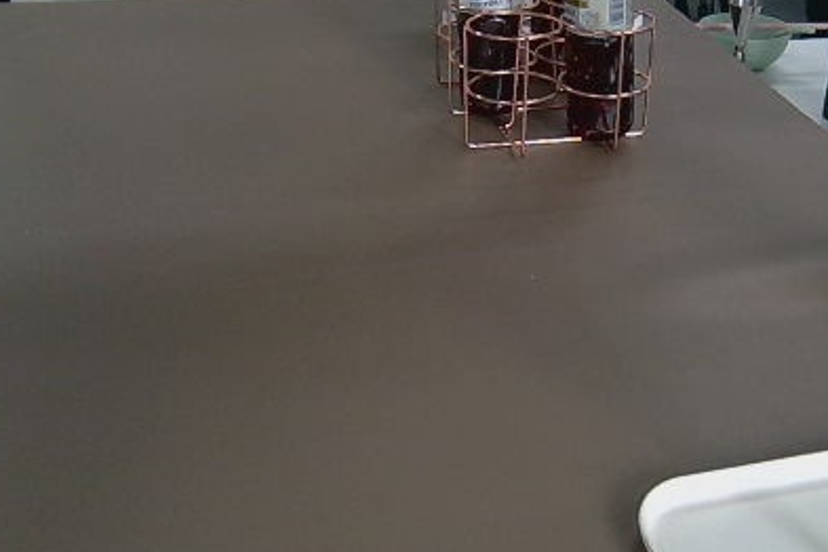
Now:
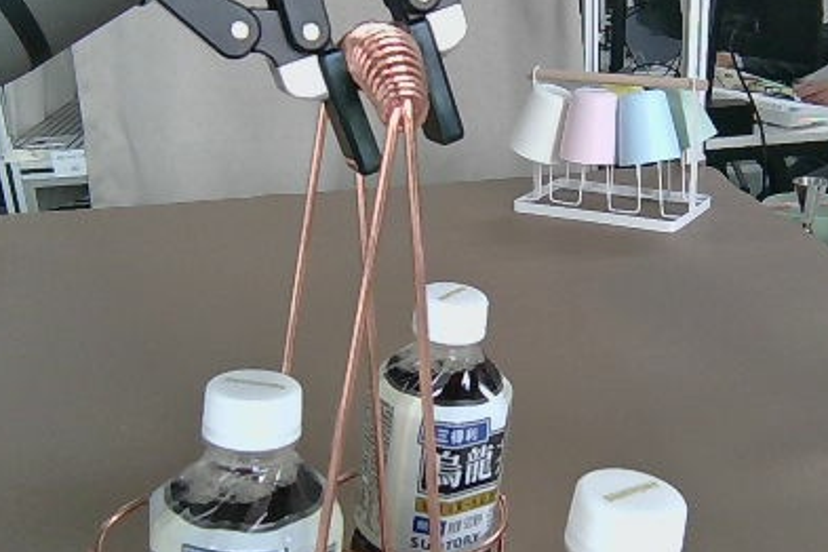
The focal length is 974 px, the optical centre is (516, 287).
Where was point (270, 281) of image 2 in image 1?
[183, 87]
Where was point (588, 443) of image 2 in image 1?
[483, 260]
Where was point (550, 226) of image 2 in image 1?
hidden
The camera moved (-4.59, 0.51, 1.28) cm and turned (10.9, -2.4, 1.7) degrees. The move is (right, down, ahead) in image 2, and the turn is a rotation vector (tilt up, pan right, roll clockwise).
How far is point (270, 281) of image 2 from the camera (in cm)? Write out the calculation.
In image 1: (183, 87)
Lens distortion: small
With the camera's turn undone = (183, 87) rotated by (-10.9, 2.4, -1.7) degrees = (231, 285)
Shift in x = 231 − 270 = -39 px
Pixels from centre = 231 − 516 = -285 px
Depth = (focal length × move right − pixels from centre × move ahead) / shift = (974 × (-4.59) − (-285) × 1.28) / (-39) = (-4470.66 − (-364.8)) / (-39) = -4105.86 / (-39) = 105.3 cm
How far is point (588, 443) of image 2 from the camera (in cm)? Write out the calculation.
In image 1: (483, 260)
Lens distortion: small
With the camera's turn undone = (483, 260) rotated by (-10.9, 2.4, -1.7) degrees = (526, 447)
Shift in x = 526 − 588 = -62 px
Pixels from centre = 526 − 516 = 10 px
Depth = (focal length × move right − pixels from centre × move ahead) / shift = (974 × (-4.59) − 10 × 1.28) / (-62) = (-4470.66 − 12.8) / (-62) = -4483.46 / (-62) = 72.3 cm
